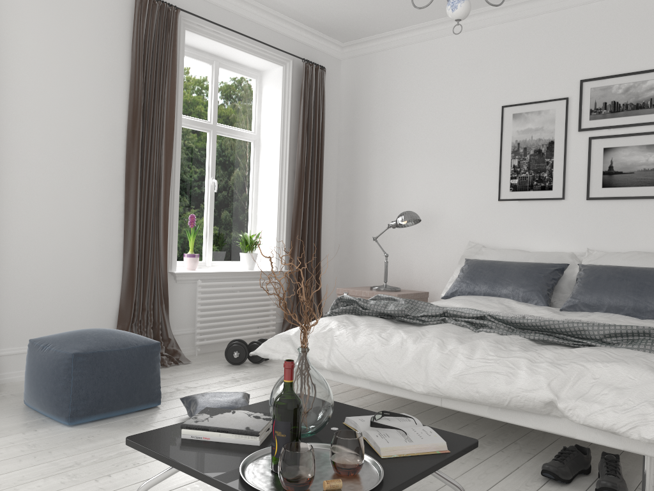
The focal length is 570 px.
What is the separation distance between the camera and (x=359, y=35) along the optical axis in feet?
18.5

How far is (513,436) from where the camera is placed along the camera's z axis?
9.47 ft

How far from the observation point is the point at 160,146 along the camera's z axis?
14.0 feet

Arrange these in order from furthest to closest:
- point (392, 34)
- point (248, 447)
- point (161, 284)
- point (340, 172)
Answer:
point (340, 172), point (392, 34), point (161, 284), point (248, 447)

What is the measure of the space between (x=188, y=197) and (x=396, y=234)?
1.99 metres

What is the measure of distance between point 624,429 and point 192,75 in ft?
14.1

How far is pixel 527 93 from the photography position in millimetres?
4708

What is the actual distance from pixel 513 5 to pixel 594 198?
1768 millimetres

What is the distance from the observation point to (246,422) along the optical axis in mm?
1835

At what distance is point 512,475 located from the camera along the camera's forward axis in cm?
238

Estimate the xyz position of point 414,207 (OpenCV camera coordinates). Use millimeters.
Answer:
(829, -361, 5386)

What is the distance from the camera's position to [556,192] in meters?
4.53

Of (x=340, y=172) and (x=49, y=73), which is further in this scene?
(x=340, y=172)

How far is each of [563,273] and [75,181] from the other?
3512mm

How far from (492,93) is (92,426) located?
4.00 m

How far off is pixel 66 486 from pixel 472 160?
4.03m

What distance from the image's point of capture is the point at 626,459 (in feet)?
8.58

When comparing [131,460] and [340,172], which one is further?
[340,172]

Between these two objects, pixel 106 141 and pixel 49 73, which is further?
pixel 106 141

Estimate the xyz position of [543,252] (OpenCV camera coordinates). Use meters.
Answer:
(1.68, 0.05, 4.40)

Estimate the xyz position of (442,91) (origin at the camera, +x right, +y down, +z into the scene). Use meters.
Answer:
(1.06, -1.42, 5.22)

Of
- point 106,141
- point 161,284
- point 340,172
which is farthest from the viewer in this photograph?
point 340,172

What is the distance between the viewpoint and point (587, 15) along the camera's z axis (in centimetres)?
442
